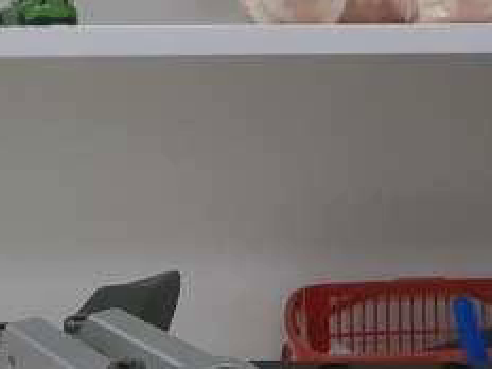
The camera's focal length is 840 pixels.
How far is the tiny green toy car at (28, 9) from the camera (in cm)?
61.8
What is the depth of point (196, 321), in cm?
76.3
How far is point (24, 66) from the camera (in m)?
0.737
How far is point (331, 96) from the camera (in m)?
0.759
